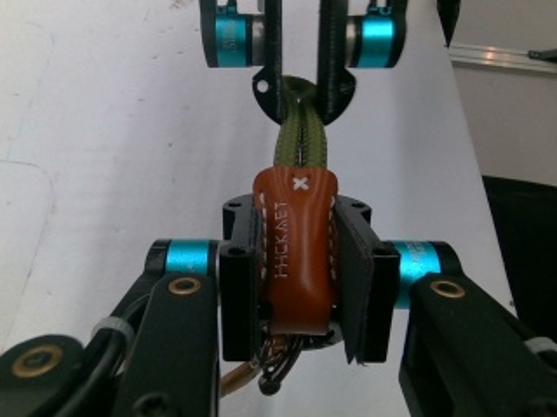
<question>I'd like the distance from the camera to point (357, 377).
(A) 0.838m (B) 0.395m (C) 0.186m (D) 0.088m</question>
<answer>C</answer>
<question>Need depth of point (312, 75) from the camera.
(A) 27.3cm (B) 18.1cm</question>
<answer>A</answer>
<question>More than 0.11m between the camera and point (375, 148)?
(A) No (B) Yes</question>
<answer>B</answer>
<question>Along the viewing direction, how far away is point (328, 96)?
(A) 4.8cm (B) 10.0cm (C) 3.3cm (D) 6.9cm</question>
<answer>B</answer>
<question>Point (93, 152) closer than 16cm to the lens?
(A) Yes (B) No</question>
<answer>B</answer>
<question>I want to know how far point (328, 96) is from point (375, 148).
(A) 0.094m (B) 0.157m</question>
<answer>B</answer>
